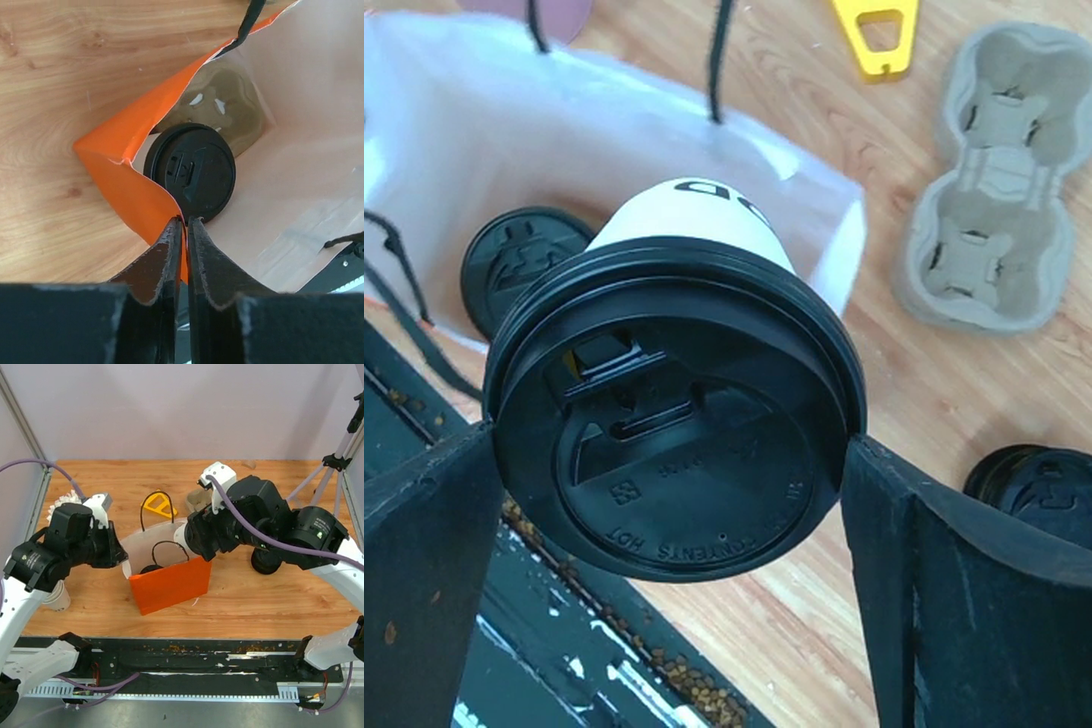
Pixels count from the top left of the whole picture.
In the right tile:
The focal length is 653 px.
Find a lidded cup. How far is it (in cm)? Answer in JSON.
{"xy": [675, 440], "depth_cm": 13.9}
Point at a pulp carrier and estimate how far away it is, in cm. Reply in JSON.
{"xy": [1001, 175], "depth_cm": 43.1}
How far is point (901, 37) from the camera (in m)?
0.51
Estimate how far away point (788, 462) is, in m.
0.14
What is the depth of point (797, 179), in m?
0.26
